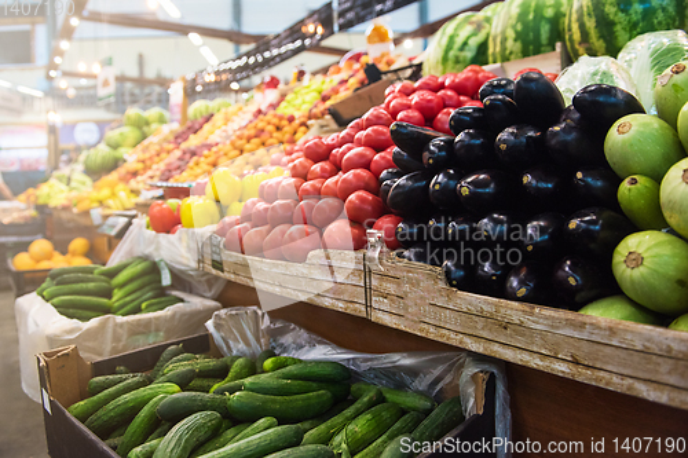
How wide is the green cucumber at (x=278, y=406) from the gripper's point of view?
3.8 cm
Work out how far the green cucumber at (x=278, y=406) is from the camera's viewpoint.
86.7 cm
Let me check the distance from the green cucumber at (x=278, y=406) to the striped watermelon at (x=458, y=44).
96.7 cm
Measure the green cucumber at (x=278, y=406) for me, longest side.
16.2 cm
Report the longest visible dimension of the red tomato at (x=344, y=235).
6.9 cm
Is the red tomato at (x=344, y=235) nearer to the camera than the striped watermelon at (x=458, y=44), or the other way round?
the red tomato
